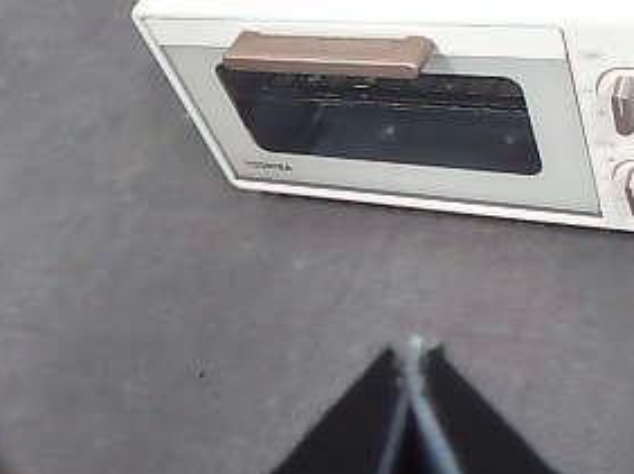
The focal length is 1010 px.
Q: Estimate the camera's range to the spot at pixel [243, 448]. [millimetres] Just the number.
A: 673
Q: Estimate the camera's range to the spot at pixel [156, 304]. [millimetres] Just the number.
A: 781
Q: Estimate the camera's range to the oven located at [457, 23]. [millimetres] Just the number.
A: 560
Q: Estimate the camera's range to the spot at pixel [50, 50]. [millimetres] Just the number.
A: 1061
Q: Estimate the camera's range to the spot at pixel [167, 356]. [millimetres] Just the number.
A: 744
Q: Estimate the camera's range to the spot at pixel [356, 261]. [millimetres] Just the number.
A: 743
